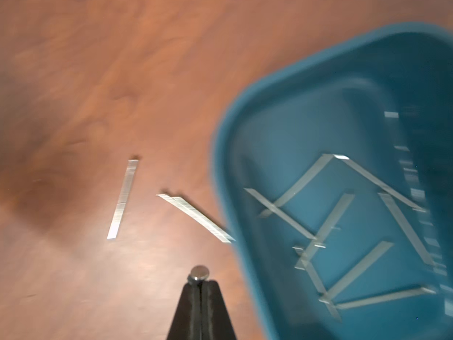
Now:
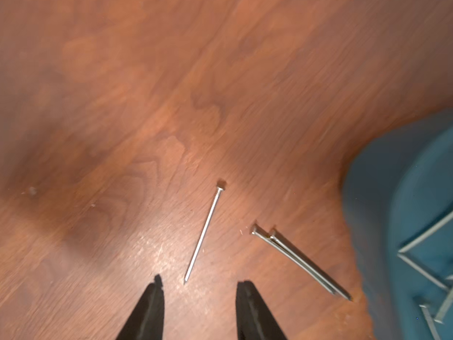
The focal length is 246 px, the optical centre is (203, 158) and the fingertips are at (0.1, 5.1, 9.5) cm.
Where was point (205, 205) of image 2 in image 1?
[123, 175]
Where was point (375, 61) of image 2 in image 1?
[244, 57]
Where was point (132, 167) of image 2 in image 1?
[67, 147]
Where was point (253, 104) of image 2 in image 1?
[157, 94]
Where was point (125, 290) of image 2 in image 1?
[64, 250]
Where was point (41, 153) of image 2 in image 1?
out of view
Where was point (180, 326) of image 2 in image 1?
[109, 280]
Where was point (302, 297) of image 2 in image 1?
[207, 249]
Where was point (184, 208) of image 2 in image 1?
[108, 179]
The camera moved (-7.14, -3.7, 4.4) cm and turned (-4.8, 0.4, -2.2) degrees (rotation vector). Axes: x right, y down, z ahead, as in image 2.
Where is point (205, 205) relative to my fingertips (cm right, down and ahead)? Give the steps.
In image 1: (123, 175)
Lens distortion: small
Without the rotation = (123, 175) rotated by (4.8, -0.4, 2.2) degrees = (121, 151)
Shift in x = 121 - 205 = -84 px
Pixels from centre = 121 - 203 = -82 px
Depth = (focal length * move right - pixels from centre * move ahead) / shift = (246 * (-7.14) - (-82) * 4.4) / (-84) = (-1756.44 - (-360.8)) / (-84) = -1395.64 / (-84) = 16.6 cm
Right of the camera ~ 0.2 cm
Down from the camera ~ 3.0 cm
From the fingertips = (right, down, depth) - fingertips = (0.2, 3.0, 16.6) - (0.1, 5.1, 9.5) = (0.1, -2.1, 7.1) cm
Is that point where the fingertips would close? no
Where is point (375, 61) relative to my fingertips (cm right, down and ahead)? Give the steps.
In image 1: (244, 57)
Lens distortion: small
Without the rotation = (244, 57) rotated by (4.8, -0.4, 2.2) degrees = (248, 34)
Shift in x = 248 - 375 = -127 px
Pixels from centre = 248 - 203 = 45 px
Depth = (focal length * move right - pixels from centre * move ahead) / shift = (246 * (-7.14) - 45 * 4.4) / (-127) = (-1756.44 - 198) / (-127) = -1954.44 / (-127) = 15.4 cm
Right of the camera ~ 10.8 cm
Down from the camera ~ -5.7 cm
From the fingertips = (right, down, depth) - fingertips = (10.8, -5.7, 15.4) - (0.1, 5.1, 9.5) = (10.7, -10.8, 5.9) cm
Is that point where the fingertips would close? no
